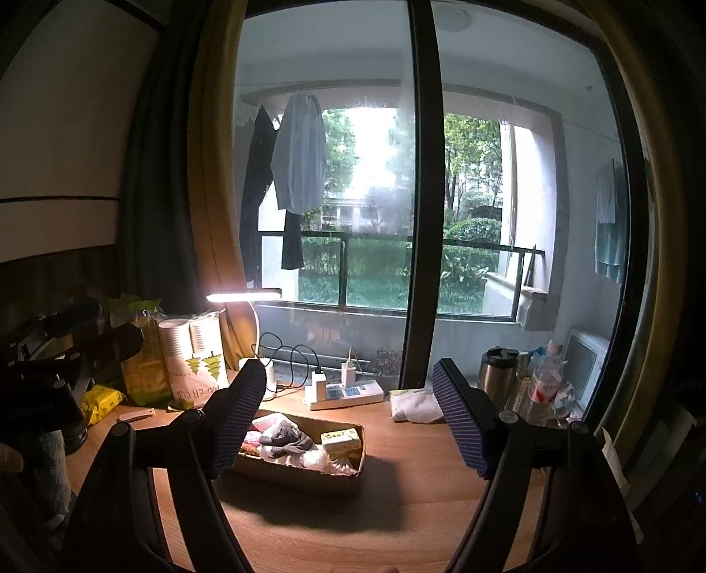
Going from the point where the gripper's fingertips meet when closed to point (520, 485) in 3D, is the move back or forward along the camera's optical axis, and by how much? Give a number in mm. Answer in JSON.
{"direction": "back", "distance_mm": 85}

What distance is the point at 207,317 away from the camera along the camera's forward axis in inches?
21.18

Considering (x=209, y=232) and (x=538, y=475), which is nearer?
(x=538, y=475)

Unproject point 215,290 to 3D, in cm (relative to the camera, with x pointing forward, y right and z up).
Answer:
(62.2, -33.4, -0.6)

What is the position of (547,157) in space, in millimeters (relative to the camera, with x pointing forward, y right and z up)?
(822, 841, 554)

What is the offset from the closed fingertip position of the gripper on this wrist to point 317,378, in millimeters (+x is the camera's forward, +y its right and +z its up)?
(460, -73, -170)

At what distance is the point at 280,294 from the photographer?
534mm

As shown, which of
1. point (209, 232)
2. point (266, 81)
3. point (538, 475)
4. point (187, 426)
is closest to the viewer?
point (187, 426)

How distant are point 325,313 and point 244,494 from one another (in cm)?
54.4

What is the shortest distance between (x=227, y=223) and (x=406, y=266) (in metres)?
0.481

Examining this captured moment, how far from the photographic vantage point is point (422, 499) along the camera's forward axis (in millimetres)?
334

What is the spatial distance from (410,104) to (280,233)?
1.784 ft

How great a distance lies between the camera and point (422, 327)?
701mm

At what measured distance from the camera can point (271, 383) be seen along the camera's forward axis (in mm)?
654

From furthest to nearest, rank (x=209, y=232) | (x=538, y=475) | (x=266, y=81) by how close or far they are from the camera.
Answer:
1. (x=266, y=81)
2. (x=209, y=232)
3. (x=538, y=475)

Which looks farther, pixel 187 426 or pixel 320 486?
pixel 320 486

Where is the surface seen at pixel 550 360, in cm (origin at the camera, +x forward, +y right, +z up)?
(40.7, 39.1, -14.1)

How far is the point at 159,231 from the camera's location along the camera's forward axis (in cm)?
58.3

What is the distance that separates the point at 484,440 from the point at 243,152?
89.4 cm

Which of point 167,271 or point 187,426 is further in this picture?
point 167,271

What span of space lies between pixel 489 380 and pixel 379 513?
0.365 metres

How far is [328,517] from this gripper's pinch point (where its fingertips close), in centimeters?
35.8

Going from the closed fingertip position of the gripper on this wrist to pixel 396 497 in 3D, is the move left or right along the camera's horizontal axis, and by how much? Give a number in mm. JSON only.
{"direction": "right", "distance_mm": 78}

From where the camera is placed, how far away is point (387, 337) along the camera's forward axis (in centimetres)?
78.5

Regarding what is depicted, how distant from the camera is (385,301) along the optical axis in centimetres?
76.5

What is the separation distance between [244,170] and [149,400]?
2.296ft

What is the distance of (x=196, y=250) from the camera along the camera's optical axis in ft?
1.950
